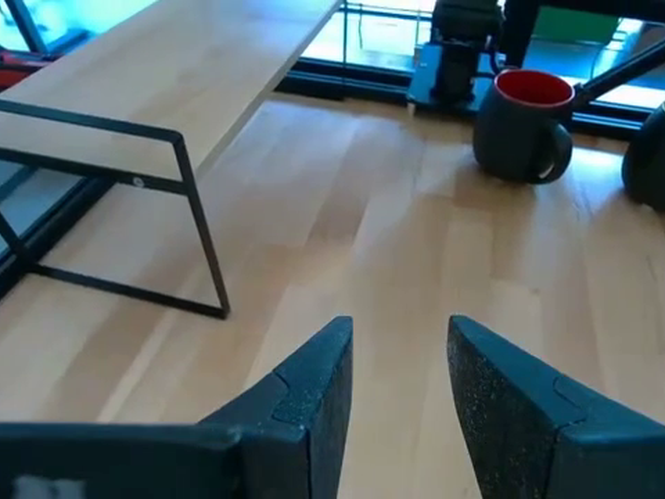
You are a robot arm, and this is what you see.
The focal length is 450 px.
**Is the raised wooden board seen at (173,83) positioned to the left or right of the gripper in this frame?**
Left

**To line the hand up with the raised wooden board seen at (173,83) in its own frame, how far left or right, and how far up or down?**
0.168 m to the left, 0.062 m up

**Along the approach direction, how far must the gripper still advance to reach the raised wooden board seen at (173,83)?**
0.310 m

